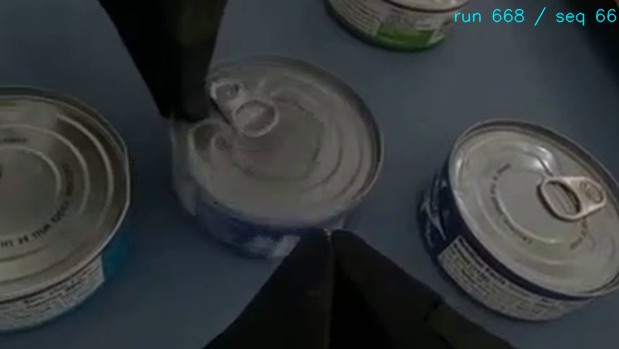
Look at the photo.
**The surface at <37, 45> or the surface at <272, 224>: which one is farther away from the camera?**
Probably the surface at <37, 45>.

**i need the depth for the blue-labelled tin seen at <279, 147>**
Looks like 21.9 centimetres.

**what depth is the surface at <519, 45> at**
Roughly 34.8 centimetres.

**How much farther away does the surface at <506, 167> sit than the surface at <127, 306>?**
I'd say 4.7 centimetres.

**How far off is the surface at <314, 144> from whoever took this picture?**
Roughly 22.3 centimetres from the viewpoint.

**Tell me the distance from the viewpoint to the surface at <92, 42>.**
26.1 centimetres or so.

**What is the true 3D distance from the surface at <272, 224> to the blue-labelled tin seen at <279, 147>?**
Around 3.4 centimetres, point to point.

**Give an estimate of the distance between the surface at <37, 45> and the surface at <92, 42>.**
2.6 centimetres

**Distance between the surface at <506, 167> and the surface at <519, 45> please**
That's roughly 14.0 centimetres.

